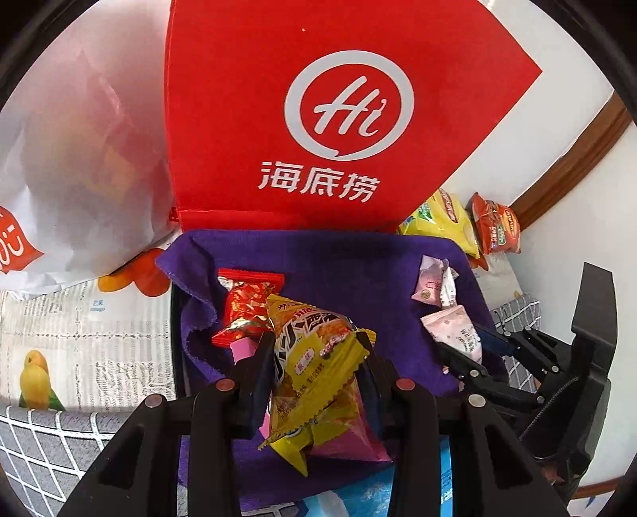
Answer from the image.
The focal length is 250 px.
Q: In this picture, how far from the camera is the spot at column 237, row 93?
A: 0.102 metres.
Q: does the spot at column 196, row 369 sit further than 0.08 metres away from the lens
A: Yep.
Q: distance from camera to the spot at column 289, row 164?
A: 0.159 metres.
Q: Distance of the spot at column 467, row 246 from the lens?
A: 0.325 metres.
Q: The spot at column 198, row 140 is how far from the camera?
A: 0.122 metres.
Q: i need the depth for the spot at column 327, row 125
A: 0.134 metres.
